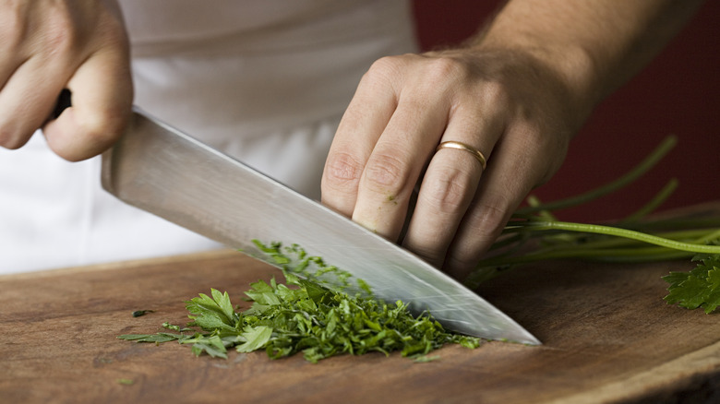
how far apart the gold ring located at [465, 148] and the chef knife located at [282, 219]
Round it. roughly 9 cm
How much distance separates the camera from the gold ring? Round it. roughly 44 cm
How far does the spot at [401, 88] sit from the spot at [377, 136]? Round it. roughly 2 cm
the depth at the chef knife? Round it. roughly 46 cm
How far is the spot at [377, 136] from where the picture was taken? Round it. roughly 44 cm
Order the spot at [346, 339] and the spot at [519, 13] by distance to the camera: which is closest? the spot at [346, 339]
depth from camera for the spot at [401, 88]
Round it. roughly 45 cm
For the log: distance between the spot at [519, 13] and the spot at [346, 339]? Round it. roughly 22 cm
